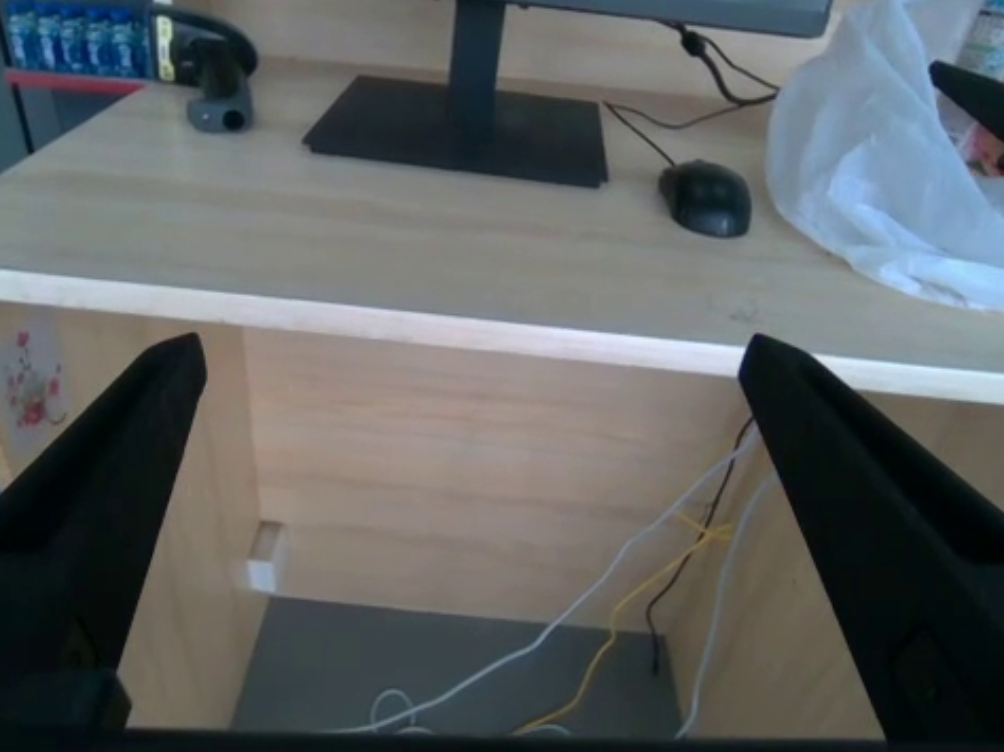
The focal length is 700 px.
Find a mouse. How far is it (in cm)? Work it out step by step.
Pixel: (708, 193)
Edge pixels: (666, 199), (750, 199)
Apparent span = 750 - 666 = 84 px
Actual span ≈ 5.4 cm
Distance = focal length * actual span / apparent span = 700 * 5.4 / 84 = 45.0 cm
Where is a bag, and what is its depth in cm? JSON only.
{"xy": [975, 242], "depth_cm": 39.6}
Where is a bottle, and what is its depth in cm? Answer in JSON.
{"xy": [43, 30], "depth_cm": 121.7}
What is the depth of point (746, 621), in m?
0.970
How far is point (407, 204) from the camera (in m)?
0.450
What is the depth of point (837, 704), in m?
0.773
